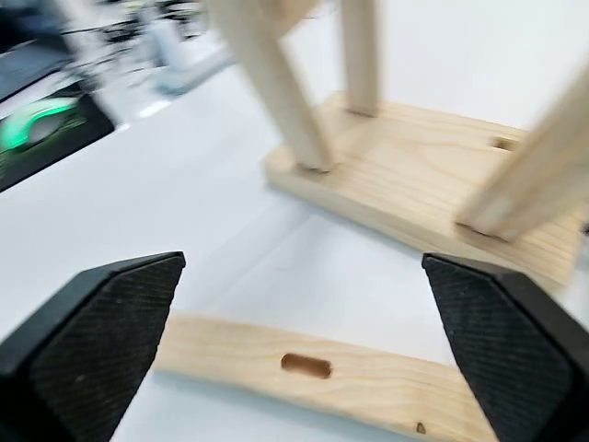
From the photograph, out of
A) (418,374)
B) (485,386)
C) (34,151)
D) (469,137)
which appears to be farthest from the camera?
(34,151)

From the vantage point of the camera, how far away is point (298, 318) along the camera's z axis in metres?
0.192

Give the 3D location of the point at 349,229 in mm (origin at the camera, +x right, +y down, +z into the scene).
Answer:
(40, -10, 228)

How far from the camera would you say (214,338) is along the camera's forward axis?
0.173m

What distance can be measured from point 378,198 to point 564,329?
16.8 centimetres

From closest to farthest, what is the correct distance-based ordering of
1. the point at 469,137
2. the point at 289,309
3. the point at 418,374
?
the point at 418,374 → the point at 289,309 → the point at 469,137

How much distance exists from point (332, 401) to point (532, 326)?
119 millimetres

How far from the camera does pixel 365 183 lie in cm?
22.1

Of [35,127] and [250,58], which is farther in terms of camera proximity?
[35,127]

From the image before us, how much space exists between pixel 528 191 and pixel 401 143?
0.124m

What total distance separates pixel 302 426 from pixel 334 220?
14.8 centimetres

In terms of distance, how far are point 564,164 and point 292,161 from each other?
0.183 meters

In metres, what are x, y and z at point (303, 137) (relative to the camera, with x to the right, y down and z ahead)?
(0.002, -0.077, 0.205)

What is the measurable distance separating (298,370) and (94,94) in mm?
579

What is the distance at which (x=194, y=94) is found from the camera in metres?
0.415

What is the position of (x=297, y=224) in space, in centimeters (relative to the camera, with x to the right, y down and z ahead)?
(-0.2, -1.5, 24.0)

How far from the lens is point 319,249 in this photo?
222 mm

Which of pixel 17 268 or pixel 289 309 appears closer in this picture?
pixel 289 309

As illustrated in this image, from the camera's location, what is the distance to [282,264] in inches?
8.61

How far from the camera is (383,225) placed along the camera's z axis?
21.2 cm

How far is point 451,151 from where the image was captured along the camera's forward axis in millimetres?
228

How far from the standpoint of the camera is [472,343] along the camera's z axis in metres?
0.071

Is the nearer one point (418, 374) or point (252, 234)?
point (418, 374)
